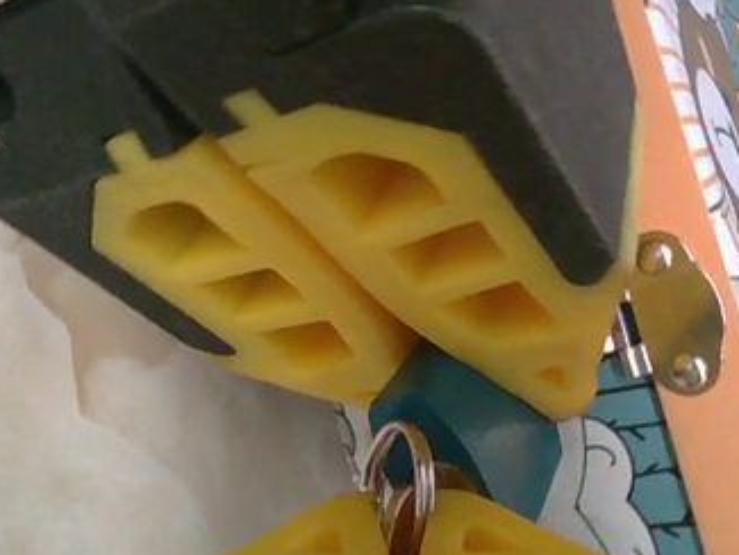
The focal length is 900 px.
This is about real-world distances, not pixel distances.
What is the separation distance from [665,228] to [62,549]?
0.122 meters

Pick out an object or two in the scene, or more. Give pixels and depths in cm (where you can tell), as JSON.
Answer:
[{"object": "little silver clasp", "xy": [676, 312], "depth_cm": 11.9}, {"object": "small silver ring", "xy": [376, 462]}, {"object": "padlock", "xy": [460, 428], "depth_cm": 9.9}, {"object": "key", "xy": [396, 537], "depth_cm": 8.3}]

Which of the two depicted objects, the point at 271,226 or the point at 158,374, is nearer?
the point at 271,226

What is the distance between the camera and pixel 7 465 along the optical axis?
16.6cm

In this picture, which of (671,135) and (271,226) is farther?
(671,135)

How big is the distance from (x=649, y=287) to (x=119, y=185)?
0.237ft

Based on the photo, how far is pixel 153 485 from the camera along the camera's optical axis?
0.181m

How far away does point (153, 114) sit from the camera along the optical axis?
7.4 cm

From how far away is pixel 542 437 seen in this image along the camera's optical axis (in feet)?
0.363

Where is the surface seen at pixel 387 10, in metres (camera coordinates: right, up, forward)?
(0.001, 0.018, 0.060)

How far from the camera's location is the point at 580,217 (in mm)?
77

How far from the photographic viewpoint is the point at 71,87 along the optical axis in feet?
0.244

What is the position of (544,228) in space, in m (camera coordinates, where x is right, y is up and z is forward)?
(0.016, 0.004, 0.079)

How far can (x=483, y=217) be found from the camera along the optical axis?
7.9 cm

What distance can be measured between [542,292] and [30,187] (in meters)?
0.050

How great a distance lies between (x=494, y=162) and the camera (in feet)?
0.235

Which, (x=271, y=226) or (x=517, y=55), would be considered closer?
(x=517, y=55)
